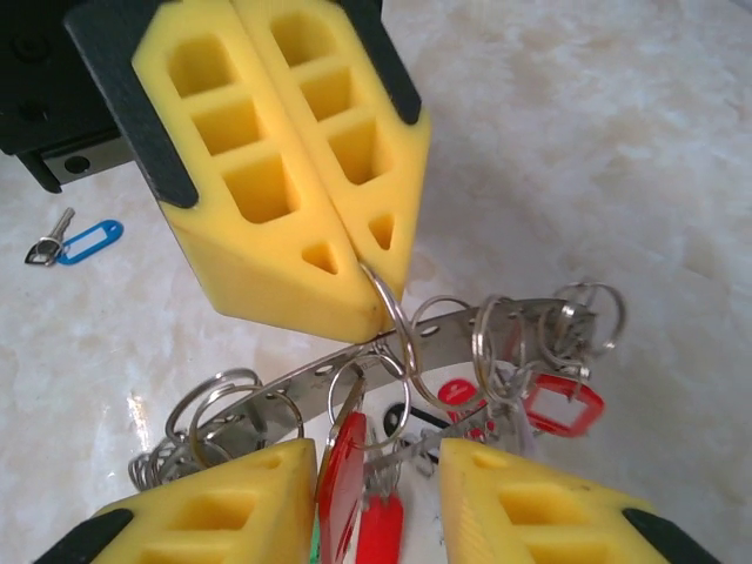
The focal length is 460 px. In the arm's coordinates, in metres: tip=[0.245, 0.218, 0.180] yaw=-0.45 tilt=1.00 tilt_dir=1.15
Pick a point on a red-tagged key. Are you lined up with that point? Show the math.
Red-tagged key: pixel (380, 537)
Going straight down, the gripper lands at: (390, 525)
Error right in the picture ≈ -0.005 m
Error up in the picture ≈ -0.005 m
Picture right, in the arm's axes = (cos(yaw), sin(yaw)) = (cos(-0.45), sin(-0.45)) = (0.900, -0.435)
Picture up, in the arm's axes = (-sin(yaw), cos(yaw)) = (0.435, 0.900)
Move = error right × picture right + error up × picture up = -0.005 × (0.900, -0.435) + (-0.005) × (0.435, 0.900) = (-0.007, -0.002) m
Target = tip + move = (0.245, 0.218) + (-0.007, -0.002) = (0.238, 0.216) m
Length of the move = √((-0.007)² + (-0.002)²) = 0.007 m
Lined up (within 0.02 m)? 0.007 < 0.02, so yes
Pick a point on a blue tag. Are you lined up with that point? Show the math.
Blue tag: pixel (79, 247)
Going straight down, the gripper lands at: (390, 525)
Error right in the picture ≈ -0.222 m
Error up in the picture ≈ 0.181 m
Picture right, in the arm's axes = (cos(yaw), sin(yaw)) = (cos(-0.45), sin(-0.45)) = (0.900, -0.435)
Picture up, in the arm's axes = (-sin(yaw), cos(yaw)) = (0.435, 0.900)
Move = error right × picture right + error up × picture up = -0.222 × (0.900, -0.435) + 0.181 × (0.435, 0.900) = (-0.121, 0.259) m
Target = tip + move = (0.245, 0.218) + (-0.121, 0.259) = (0.124, 0.477) m
Length of the move = √((-0.121)² + 0.259²) = 0.286 m
Lined up (within 0.02 m)? 0.286 ≥ 0.02, so no
